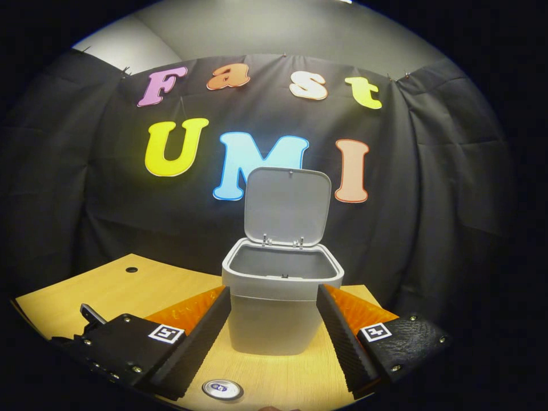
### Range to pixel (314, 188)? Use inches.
Pixel (314, 188) sits 16.1 in from the camera.

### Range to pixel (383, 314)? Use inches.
Pixel (383, 314) sits 3.2 in from the camera.

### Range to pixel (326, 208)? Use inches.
Pixel (326, 208) sits 16.6 in from the camera.

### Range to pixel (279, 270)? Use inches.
Pixel (279, 270) sits 17.3 in from the camera.

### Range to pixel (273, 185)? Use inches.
Pixel (273, 185) sits 16.0 in from the camera.

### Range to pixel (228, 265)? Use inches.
Pixel (228, 265) sits 10.9 in from the camera.

